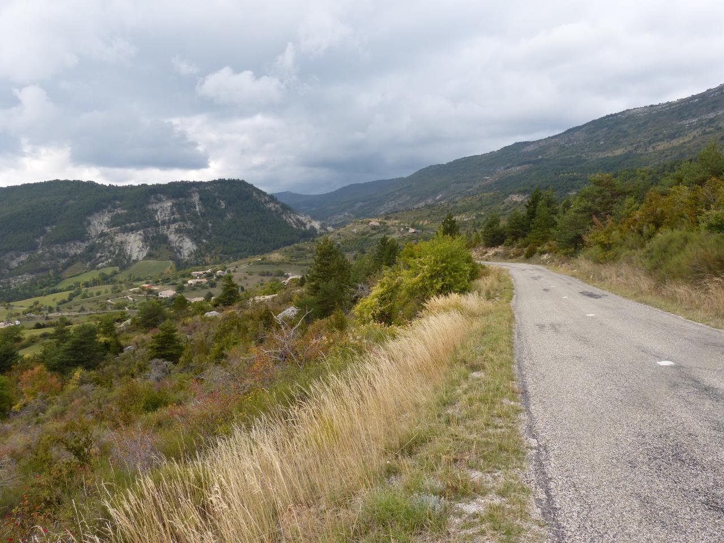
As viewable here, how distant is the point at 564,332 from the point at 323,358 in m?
5.90

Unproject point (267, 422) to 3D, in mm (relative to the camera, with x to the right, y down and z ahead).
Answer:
(-1473, 2344, 5223)

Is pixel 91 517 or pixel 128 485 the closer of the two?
pixel 91 517

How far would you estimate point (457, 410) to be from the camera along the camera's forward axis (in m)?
4.28

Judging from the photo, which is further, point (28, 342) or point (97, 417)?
point (28, 342)

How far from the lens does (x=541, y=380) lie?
5.14 metres

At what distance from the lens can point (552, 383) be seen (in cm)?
495

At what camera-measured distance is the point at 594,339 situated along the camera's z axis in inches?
286

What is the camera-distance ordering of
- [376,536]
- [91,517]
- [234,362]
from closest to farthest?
1. [376,536]
2. [91,517]
3. [234,362]

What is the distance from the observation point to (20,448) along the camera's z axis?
12594 mm

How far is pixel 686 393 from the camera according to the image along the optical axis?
419 centimetres

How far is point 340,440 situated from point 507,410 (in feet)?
6.73

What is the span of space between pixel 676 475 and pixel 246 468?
3.68 metres

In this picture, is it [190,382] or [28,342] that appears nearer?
[190,382]

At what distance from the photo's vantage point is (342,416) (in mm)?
4203

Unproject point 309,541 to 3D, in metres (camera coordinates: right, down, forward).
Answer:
(-0.39, 2.00, 2.49)

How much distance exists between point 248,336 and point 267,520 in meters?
26.5

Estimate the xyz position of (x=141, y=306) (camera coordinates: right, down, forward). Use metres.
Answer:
(-36.44, 5.74, 55.41)

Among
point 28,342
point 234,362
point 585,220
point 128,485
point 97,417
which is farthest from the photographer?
point 28,342

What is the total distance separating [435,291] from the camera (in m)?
14.7

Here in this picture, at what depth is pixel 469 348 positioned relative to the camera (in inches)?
270

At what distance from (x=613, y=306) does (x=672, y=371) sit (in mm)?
7120

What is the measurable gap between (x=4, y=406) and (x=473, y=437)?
1639 inches
